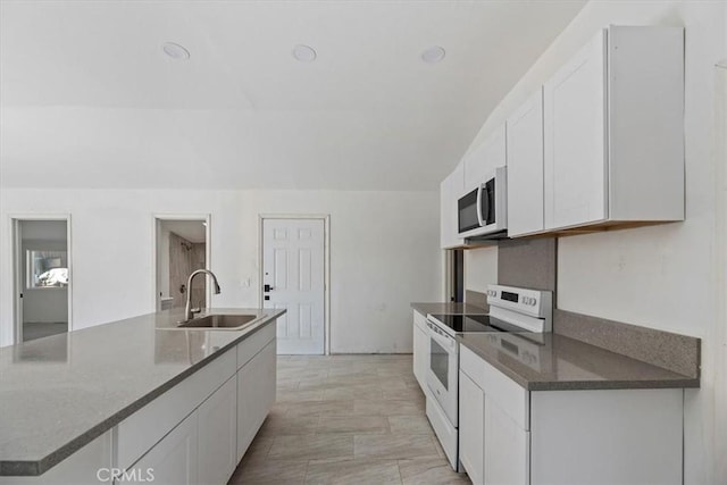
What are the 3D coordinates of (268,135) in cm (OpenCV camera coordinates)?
(-104, -117, 399)

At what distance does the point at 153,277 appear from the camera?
4945 mm

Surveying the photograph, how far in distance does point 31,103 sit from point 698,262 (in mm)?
4983

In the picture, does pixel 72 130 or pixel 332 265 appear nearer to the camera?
pixel 72 130

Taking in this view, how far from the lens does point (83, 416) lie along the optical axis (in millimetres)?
962

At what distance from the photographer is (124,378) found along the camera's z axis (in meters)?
1.26

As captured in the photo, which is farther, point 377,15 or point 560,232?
point 377,15

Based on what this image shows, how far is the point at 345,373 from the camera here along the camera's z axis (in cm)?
426

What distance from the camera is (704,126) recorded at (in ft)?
4.14

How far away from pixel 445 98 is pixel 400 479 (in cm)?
303

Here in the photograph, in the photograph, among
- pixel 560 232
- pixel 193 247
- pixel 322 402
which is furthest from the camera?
pixel 193 247

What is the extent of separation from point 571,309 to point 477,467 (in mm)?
988

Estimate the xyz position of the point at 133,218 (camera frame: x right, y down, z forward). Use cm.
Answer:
(-316, -33, 499)

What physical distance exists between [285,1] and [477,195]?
171 cm

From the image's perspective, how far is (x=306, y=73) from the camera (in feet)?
9.68

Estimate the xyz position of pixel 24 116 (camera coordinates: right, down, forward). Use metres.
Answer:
(-3.41, -1.27, 3.65)

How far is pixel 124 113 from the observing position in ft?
11.9

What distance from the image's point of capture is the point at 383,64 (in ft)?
9.30

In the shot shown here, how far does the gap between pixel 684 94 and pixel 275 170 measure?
405 cm

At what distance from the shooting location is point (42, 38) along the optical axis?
2.58 meters

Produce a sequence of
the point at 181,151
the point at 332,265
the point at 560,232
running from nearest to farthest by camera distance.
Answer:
the point at 560,232 < the point at 181,151 < the point at 332,265

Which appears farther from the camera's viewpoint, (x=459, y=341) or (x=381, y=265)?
(x=381, y=265)

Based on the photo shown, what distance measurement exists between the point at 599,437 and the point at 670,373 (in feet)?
1.19
